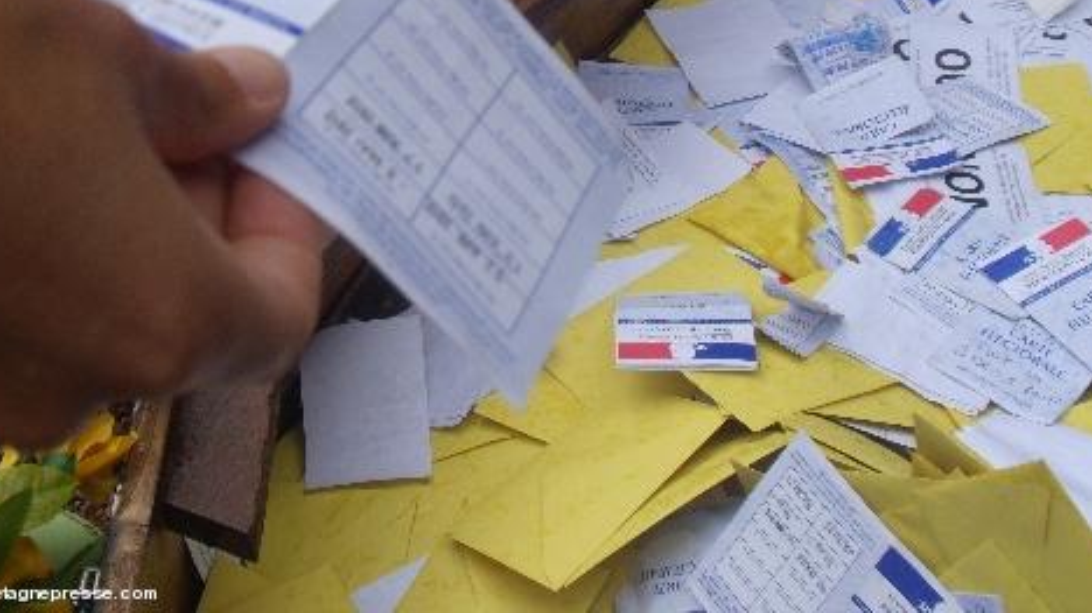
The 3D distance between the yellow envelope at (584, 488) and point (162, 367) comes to 40.2 centimetres.
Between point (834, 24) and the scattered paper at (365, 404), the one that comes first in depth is the scattered paper at (365, 404).
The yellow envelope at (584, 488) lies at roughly 107.6 centimetres from the camera.
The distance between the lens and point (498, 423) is 112.8 centimetres.
